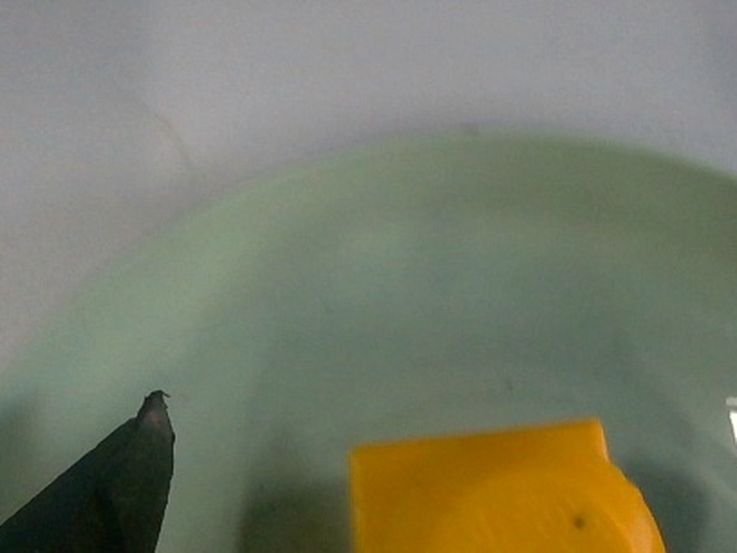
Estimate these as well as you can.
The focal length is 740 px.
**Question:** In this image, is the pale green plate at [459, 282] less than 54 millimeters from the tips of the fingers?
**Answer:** Yes

